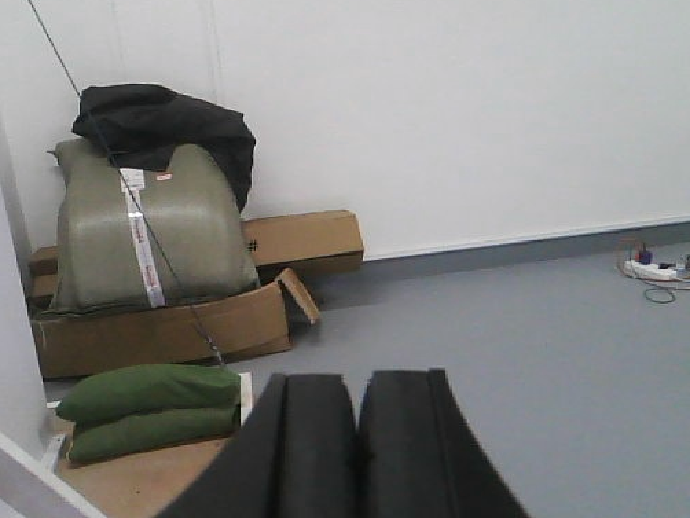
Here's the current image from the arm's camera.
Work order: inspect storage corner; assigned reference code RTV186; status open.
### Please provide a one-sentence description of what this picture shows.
Dark gripper fingers extend over a grey floor in a white-walled room, with a bulging grey-green bag draped in black material resting on cardboard at the left, smaller green bags in front of it, and some wiring at the far right.

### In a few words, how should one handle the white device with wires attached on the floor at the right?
Carefully, without pulling the wires.

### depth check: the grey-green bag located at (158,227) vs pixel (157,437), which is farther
The grey-green bag located at (158,227).

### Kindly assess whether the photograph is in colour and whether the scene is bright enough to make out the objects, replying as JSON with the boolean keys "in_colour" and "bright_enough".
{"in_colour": true, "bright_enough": true}

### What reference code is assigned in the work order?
The assigned reference code is RTV186.

